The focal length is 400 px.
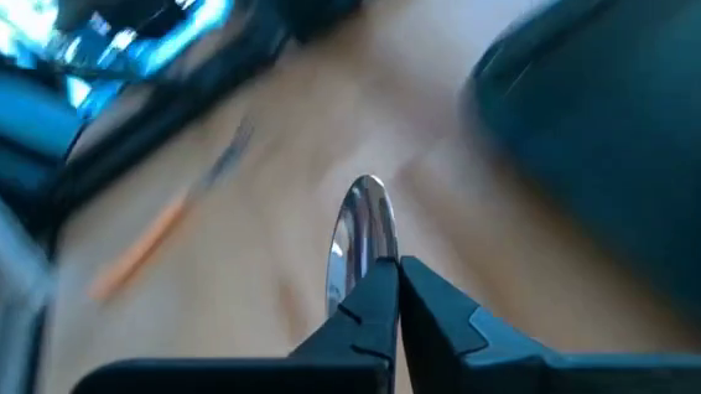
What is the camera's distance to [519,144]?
235 mm

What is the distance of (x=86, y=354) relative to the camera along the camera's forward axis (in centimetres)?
31.5

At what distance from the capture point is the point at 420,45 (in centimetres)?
33.3

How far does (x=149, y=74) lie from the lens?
1.313 feet

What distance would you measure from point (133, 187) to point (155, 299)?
0.16m

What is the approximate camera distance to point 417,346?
0.08 m

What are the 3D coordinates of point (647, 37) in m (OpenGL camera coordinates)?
(0.178, 0.095, -0.237)

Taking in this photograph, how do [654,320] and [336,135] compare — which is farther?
[336,135]

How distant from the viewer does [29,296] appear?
0.38 m

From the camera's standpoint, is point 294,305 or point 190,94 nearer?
point 294,305

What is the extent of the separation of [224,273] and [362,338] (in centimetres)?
25.1

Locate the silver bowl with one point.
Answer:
[367,216]

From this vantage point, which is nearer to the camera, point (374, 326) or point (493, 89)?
point (374, 326)

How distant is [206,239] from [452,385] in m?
0.29

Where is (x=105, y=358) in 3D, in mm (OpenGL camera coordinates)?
(-184, -122, -303)

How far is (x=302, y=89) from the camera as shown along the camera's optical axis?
376 millimetres

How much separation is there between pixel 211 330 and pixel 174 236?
0.358ft

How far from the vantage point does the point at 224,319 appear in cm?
27.0
